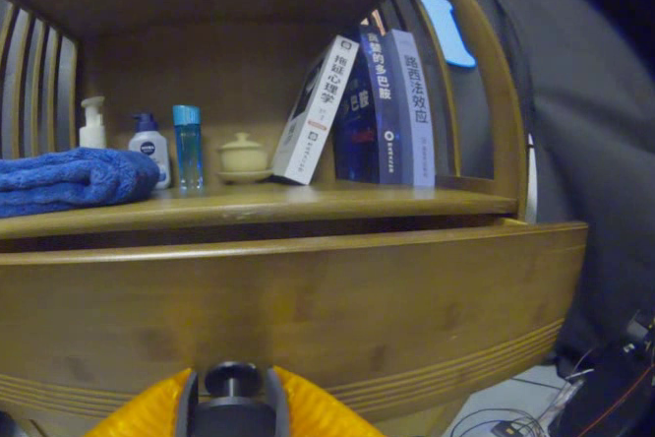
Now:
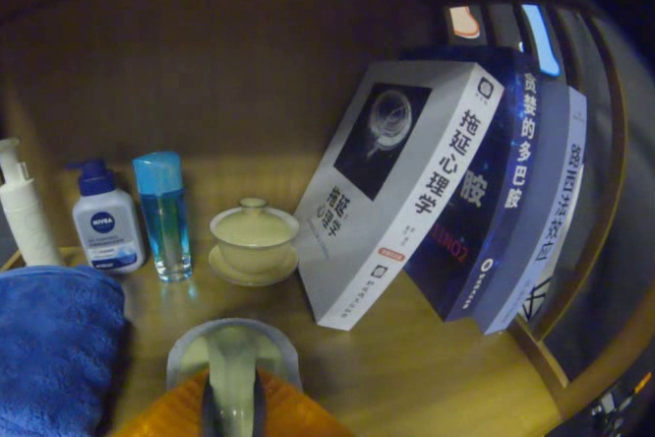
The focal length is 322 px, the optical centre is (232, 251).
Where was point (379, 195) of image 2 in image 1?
[306, 109]
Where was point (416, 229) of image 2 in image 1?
[326, 111]
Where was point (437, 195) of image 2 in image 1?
[332, 93]
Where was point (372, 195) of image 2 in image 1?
[303, 110]
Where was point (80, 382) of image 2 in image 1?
[135, 158]
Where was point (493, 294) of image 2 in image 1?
[406, 157]
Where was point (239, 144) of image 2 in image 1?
[233, 116]
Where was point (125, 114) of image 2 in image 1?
[165, 99]
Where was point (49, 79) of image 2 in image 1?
[120, 77]
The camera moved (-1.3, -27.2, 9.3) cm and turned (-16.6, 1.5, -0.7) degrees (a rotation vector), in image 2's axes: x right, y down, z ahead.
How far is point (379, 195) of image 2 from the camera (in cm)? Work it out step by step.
Match in image 1: (306, 109)
Lens distortion: too large to triangulate
Depth ≈ 21.1 cm
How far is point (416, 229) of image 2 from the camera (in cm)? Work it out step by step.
Match in image 1: (326, 111)
Lens distortion: too large to triangulate
Depth ≈ 19.1 cm
